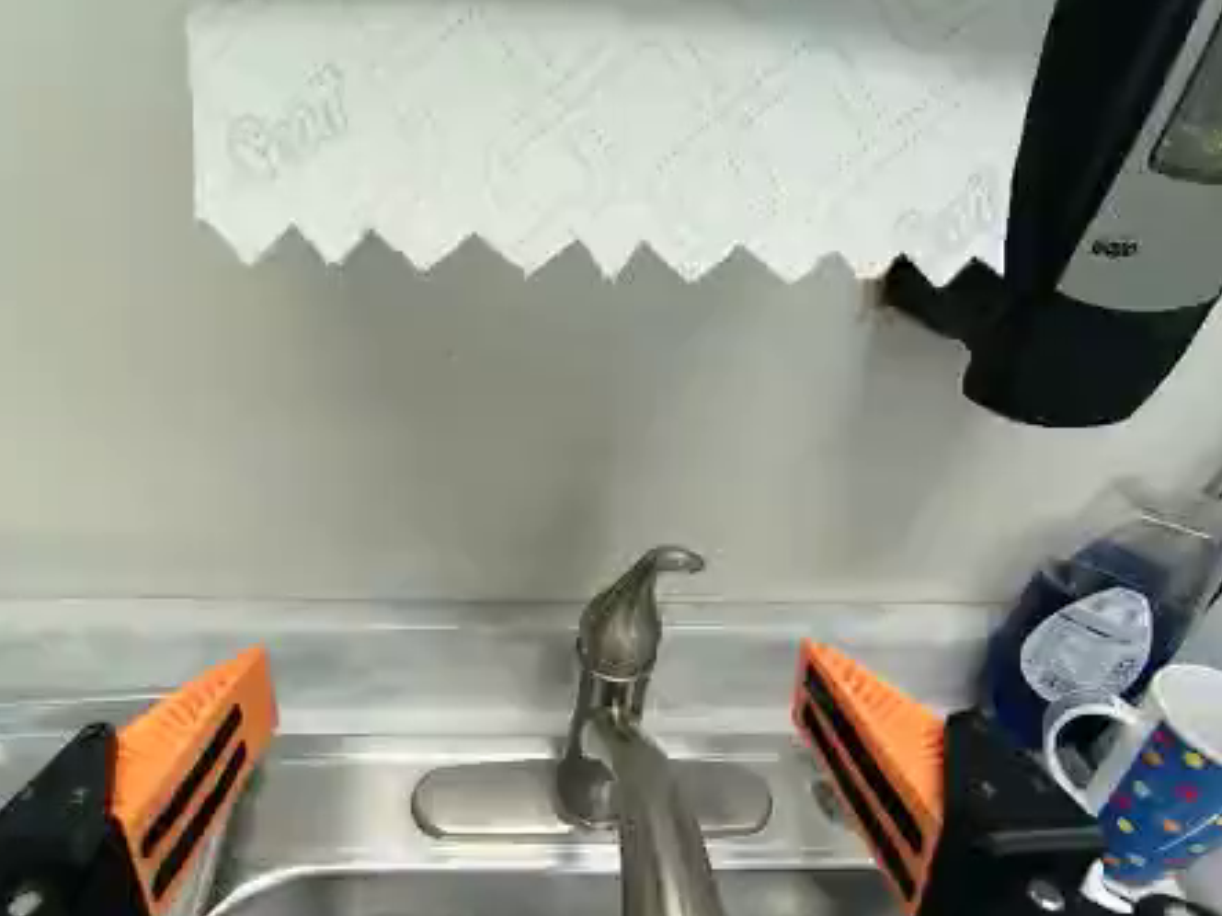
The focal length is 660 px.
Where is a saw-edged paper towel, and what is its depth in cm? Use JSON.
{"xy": [688, 42], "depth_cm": 15.1}
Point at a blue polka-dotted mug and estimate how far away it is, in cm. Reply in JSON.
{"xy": [1209, 751], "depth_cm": 36.8}
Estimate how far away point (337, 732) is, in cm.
52.4
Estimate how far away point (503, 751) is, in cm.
51.3
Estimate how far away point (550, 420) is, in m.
0.421
